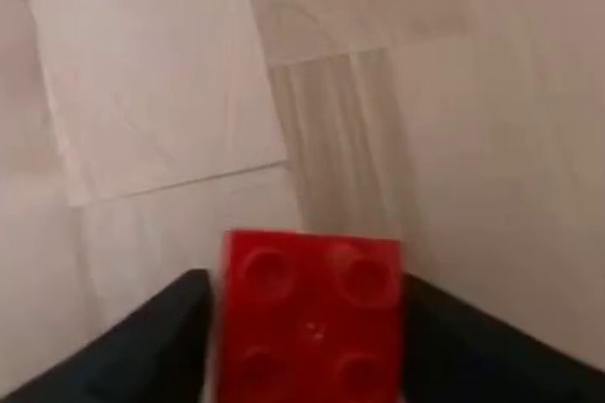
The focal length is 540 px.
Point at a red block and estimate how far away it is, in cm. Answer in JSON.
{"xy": [312, 304], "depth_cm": 9.6}
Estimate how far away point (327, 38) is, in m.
0.125
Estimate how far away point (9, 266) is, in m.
0.113
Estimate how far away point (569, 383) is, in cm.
6.2
